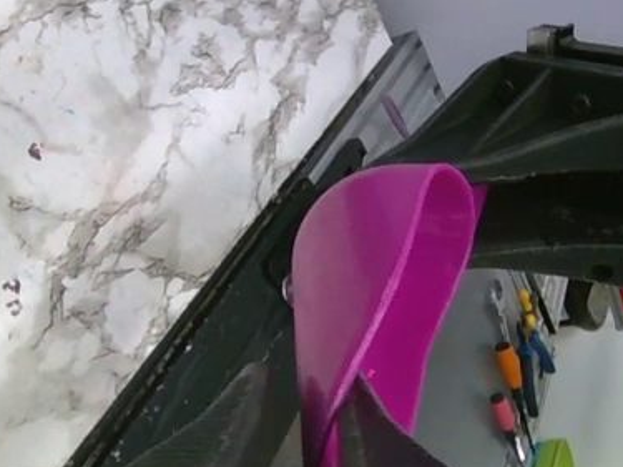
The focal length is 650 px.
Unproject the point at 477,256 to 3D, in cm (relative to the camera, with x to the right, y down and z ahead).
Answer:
(5.7, 0.8, 22.2)

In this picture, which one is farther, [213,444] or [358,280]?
[358,280]

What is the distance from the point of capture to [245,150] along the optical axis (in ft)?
1.74

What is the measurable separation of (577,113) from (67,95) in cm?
30.4

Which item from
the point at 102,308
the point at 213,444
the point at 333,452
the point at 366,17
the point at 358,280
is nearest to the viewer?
the point at 213,444

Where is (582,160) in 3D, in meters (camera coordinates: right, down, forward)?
(0.084, -0.023, 0.202)

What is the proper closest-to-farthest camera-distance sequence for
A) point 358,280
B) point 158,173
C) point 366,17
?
point 358,280, point 158,173, point 366,17

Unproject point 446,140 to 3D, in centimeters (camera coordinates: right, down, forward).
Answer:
(4.6, -3.1, 22.4)

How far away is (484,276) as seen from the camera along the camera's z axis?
879 mm

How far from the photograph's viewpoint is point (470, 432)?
0.79 metres

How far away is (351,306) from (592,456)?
9.035 ft

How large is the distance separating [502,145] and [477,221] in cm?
2.8

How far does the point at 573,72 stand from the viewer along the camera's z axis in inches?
8.76

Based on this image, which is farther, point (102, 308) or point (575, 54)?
point (102, 308)

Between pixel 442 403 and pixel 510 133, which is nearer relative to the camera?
pixel 510 133

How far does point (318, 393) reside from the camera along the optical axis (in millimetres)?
130

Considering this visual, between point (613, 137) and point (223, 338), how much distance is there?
340 mm

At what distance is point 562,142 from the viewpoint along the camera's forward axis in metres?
0.20

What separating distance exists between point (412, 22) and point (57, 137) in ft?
1.64

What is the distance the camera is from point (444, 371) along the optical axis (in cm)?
74.7

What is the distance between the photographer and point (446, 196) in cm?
20.3

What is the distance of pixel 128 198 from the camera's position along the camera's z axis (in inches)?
17.02

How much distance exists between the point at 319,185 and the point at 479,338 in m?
0.37
